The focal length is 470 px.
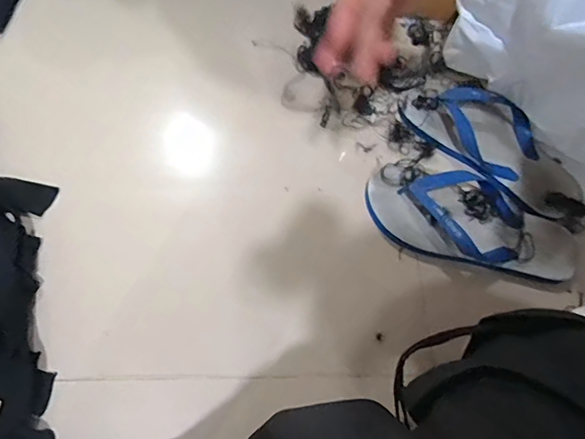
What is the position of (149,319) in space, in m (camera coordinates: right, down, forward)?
(-0.168, 0.118, 0.545)

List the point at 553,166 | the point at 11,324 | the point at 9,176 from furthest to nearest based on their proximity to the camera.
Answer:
the point at 553,166 → the point at 9,176 → the point at 11,324

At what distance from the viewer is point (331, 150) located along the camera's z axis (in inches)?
25.97

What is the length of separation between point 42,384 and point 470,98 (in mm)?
646

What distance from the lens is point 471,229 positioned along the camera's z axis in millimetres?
608

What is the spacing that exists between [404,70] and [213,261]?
0.404m

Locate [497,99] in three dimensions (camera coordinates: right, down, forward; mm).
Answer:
(278, -163, 654)

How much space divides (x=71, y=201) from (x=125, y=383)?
0.791ft

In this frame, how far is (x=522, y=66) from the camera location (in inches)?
24.52

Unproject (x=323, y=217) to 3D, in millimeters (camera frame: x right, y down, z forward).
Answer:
(40, -2, 612)

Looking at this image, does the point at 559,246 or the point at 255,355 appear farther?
the point at 559,246

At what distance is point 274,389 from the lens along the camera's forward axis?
52.1 centimetres

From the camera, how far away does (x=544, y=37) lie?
57.9cm

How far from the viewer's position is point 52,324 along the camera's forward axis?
525mm

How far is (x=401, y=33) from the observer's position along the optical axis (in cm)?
74.5

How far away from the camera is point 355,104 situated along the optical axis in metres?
0.690

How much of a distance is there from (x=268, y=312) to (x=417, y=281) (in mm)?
188

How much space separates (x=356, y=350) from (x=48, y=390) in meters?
0.345

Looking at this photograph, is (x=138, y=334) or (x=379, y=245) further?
(x=379, y=245)

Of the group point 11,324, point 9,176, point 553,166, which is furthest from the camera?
point 553,166

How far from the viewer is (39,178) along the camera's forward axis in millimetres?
603

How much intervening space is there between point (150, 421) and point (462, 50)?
63.4 centimetres

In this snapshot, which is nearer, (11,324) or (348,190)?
(11,324)
